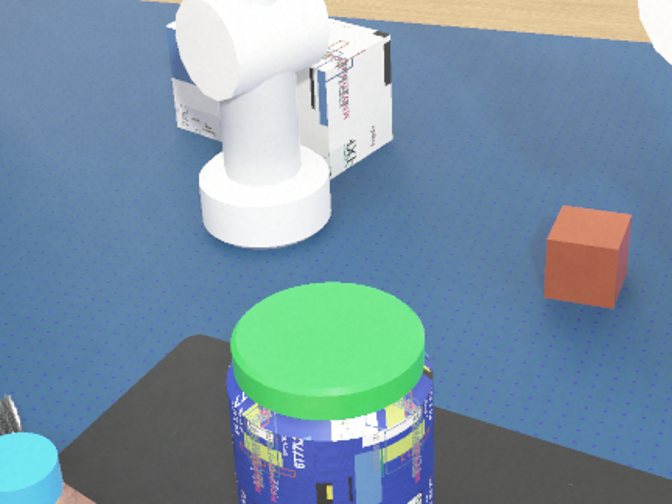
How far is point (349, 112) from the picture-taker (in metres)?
0.865

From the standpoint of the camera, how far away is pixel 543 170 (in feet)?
2.854

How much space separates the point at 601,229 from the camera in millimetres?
738

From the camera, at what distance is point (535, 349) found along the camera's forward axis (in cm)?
71.2

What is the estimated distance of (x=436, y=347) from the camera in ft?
2.350

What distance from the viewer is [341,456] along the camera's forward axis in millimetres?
508

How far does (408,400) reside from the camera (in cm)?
51.7

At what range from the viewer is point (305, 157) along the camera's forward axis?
0.824 meters

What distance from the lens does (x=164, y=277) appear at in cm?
78.4
